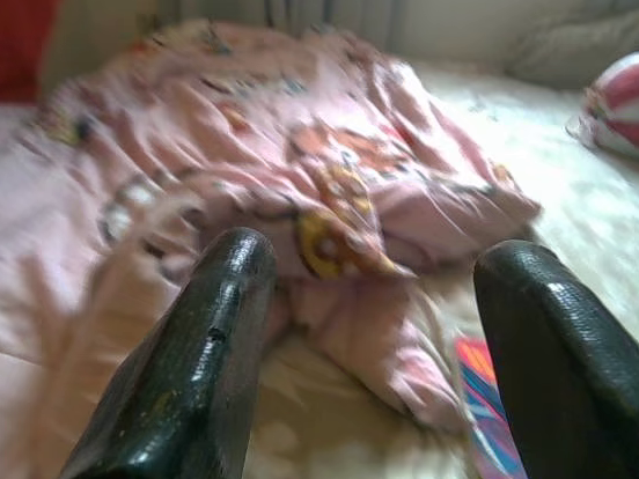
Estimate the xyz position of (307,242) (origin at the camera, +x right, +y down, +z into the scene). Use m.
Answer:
(-0.008, 0.002, 0.337)

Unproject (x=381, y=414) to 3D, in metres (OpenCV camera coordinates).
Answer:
(0.044, 0.124, 0.328)

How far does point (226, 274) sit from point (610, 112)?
103.3cm

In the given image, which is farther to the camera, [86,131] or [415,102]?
[415,102]

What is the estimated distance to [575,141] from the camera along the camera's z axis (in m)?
0.95

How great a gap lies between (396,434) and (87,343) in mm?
204

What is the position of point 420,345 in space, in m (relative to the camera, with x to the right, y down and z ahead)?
(0.084, 0.087, 0.380)

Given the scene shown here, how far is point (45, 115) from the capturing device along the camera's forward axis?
0.63m

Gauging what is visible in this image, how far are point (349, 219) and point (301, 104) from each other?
19.71 inches

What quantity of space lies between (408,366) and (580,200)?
20.29 inches

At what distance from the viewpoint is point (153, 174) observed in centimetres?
56.9

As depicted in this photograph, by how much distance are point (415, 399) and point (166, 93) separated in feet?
2.24

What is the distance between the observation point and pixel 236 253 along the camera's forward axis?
0.09 m

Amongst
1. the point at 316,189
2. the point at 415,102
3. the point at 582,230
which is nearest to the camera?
the point at 316,189

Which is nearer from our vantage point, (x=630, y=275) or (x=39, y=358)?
(x=39, y=358)

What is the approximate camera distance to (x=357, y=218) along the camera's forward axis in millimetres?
433

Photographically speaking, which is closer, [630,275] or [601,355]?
[601,355]

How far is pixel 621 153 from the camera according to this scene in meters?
0.91

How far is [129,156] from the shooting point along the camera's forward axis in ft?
1.96

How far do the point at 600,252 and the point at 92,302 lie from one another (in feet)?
1.86

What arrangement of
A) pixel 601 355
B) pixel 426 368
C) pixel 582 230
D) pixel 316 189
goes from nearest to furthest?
pixel 601 355 < pixel 426 368 < pixel 316 189 < pixel 582 230

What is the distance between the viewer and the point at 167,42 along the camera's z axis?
1095 mm

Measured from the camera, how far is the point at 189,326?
0.07m
